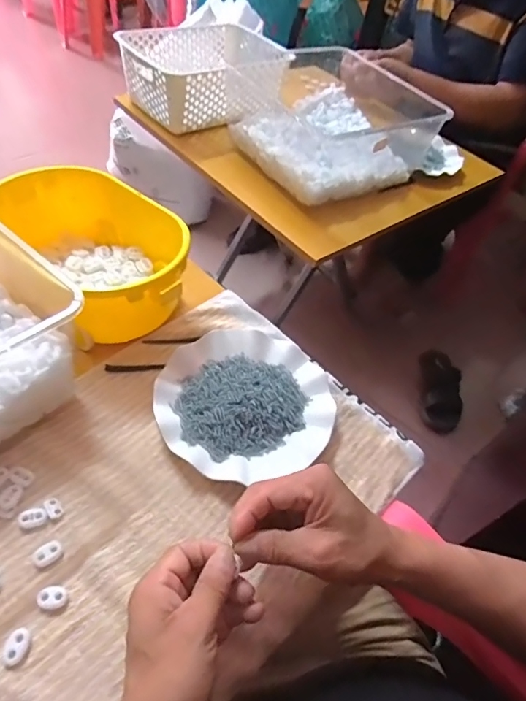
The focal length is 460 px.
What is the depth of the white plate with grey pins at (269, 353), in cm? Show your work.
Endpoints: (152, 406), (336, 406)
Actual size ≈ 19.3 cm
Size in the image = 336 − 152 = 184 px
Depth = focal length × actual size / size in the image = 460 × 19.3 / 184 = 48.2 cm
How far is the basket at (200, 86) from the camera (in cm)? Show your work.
Endpoints: (121, 64), (286, 51)
Actual size ≈ 33.0 cm
Size in the image = √((286 − 121)² + (64 − 51)²) = 166 px
Depth = focal length × actual size / size in the image = 460 × 33.0 / 166 = 91.4 cm
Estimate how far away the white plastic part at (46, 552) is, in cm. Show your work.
Endpoints: (33, 563), (62, 546)
Actual size ≈ 2.7 cm
Size in the image = √((62 − 33)² + (563 − 546)²) = 34 px
Depth = focal length × actual size / size in the image = 460 × 2.7 / 34 = 36.5 cm
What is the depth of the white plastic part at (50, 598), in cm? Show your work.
Endpoints: (36, 598), (68, 598)
Actual size ≈ 2.5 cm
Size in the image = 68 − 36 = 32 px
Depth = focal length × actual size / size in the image = 460 × 2.5 / 32 = 35.9 cm
